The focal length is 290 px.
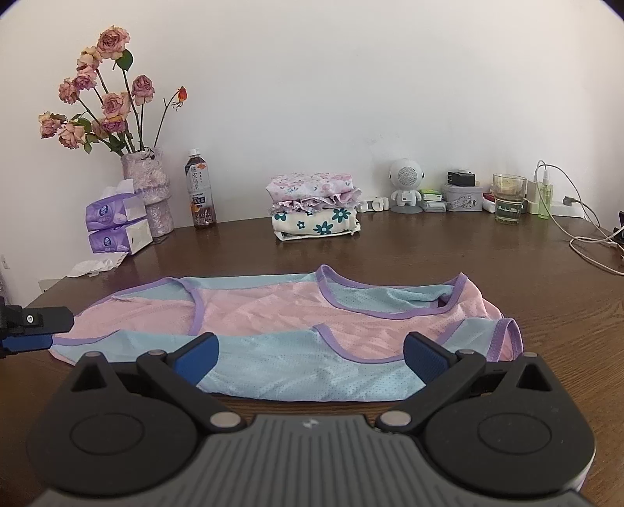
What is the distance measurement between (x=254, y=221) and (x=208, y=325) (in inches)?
18.58

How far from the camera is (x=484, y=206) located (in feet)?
2.148

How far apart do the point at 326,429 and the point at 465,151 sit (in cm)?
82.4

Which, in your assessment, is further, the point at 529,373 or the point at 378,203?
the point at 378,203

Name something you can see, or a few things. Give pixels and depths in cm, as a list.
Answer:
- brown table [429, 249]: 45.7 cm

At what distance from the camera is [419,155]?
69.4 centimetres

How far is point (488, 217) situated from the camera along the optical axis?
613 mm

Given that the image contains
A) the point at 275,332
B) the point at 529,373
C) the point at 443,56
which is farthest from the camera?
the point at 443,56

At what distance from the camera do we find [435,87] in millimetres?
616

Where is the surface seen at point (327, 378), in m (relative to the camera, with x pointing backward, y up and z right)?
(-0.211, -0.088, 0.012)

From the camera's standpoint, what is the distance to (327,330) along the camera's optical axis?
26.4cm

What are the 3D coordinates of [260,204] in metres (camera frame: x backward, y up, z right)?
(-0.768, 0.160, -0.140)

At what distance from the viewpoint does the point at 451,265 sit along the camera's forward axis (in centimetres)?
39.4

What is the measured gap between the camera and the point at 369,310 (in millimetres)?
300

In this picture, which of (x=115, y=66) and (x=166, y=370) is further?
(x=115, y=66)

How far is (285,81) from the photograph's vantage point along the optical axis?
2.095 feet

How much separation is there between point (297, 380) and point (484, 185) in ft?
2.527

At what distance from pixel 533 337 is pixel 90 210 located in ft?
2.806
